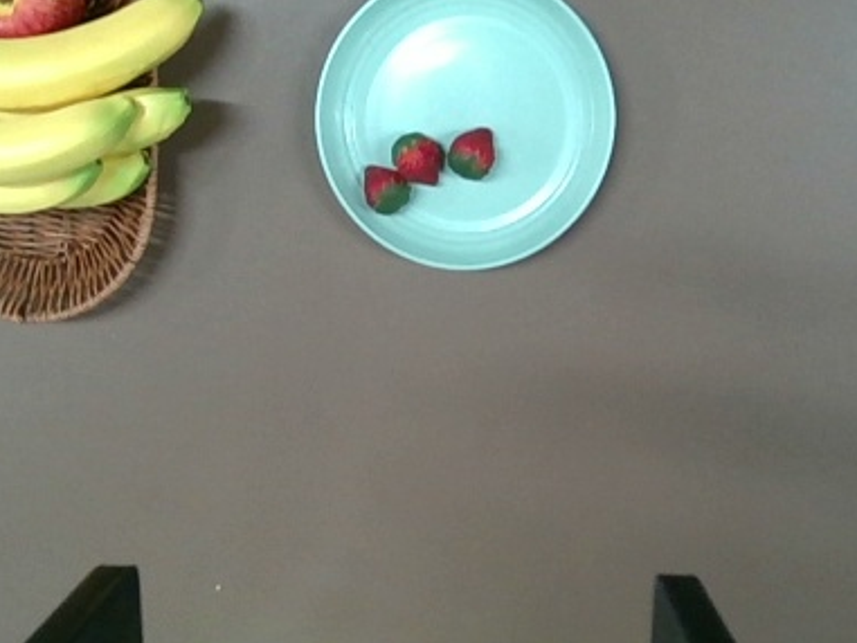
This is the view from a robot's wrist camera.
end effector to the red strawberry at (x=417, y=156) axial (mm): 425
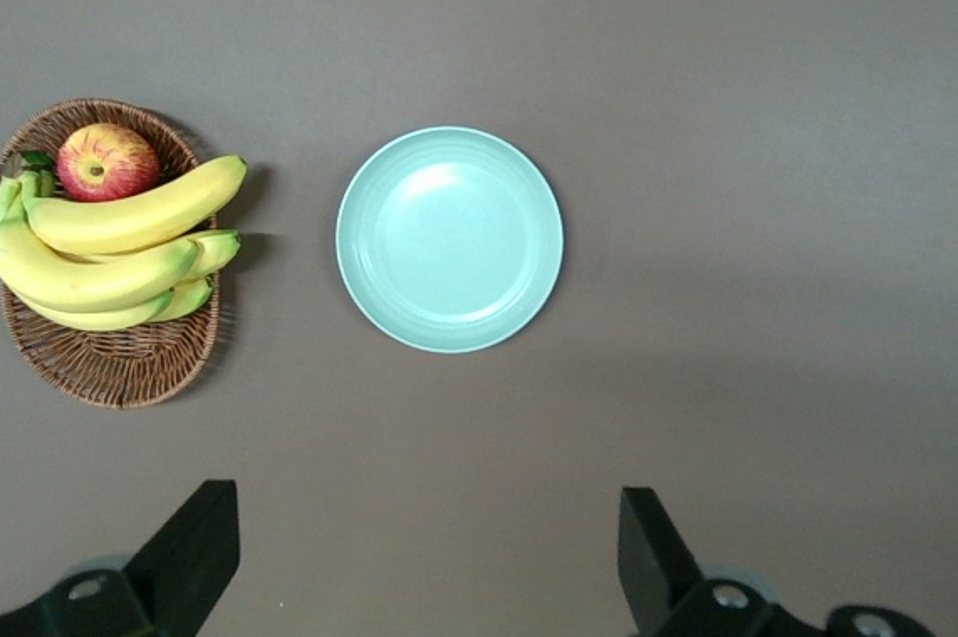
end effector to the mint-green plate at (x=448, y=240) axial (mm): 431
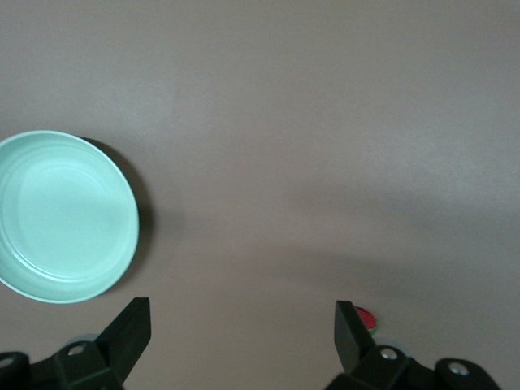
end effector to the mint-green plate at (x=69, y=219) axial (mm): 211
